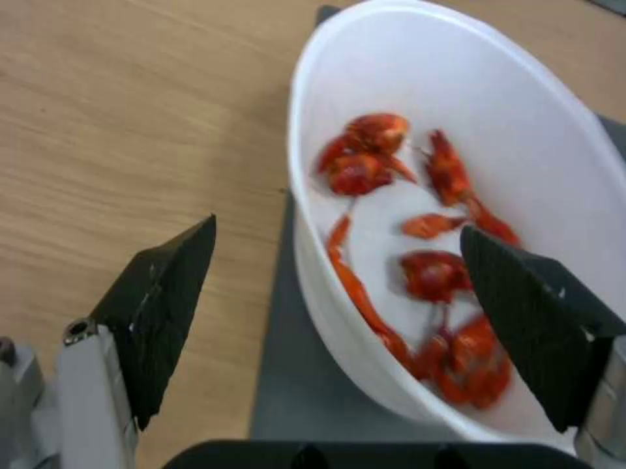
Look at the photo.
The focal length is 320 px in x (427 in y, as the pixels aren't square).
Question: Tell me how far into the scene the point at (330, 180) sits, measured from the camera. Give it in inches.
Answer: 9.5 in

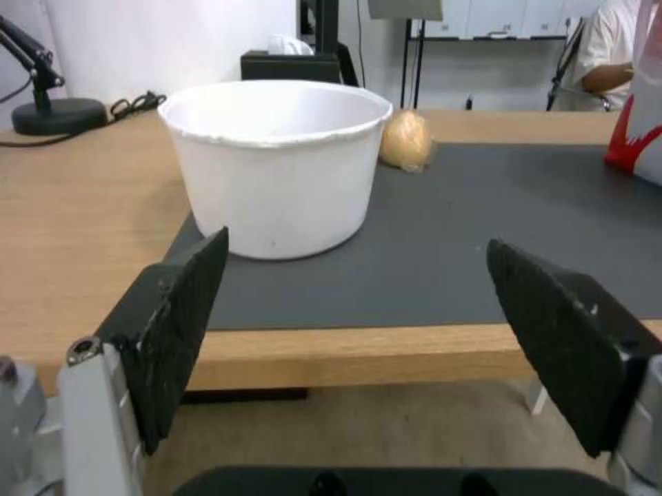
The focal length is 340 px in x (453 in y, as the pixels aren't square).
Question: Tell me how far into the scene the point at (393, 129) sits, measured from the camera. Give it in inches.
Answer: 19.0 in

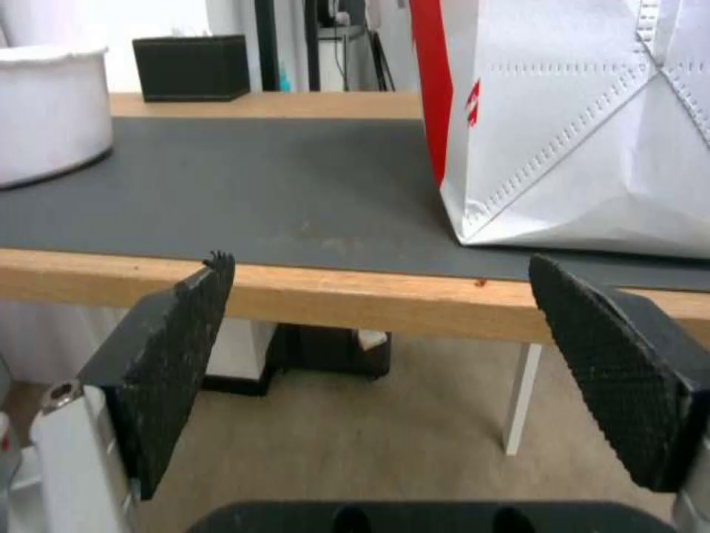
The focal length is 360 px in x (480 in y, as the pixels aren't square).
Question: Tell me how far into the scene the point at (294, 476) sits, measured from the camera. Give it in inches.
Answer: 42.7 in

